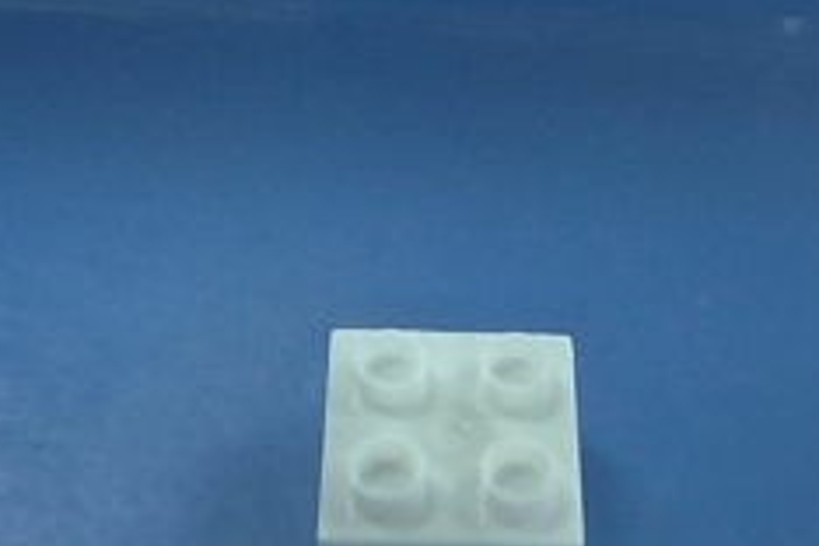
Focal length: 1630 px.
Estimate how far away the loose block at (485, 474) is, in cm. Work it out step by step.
Actual size ≈ 3.1 cm
Edge pixels: (323, 474), (579, 474)
Size in the image = 579 - 323 = 256 px
Depth = focal length × actual size / size in the image = 1630 × 3.1 / 256 = 19.7 cm
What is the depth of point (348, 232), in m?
0.252
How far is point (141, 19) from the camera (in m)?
0.282
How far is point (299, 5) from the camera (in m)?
0.286
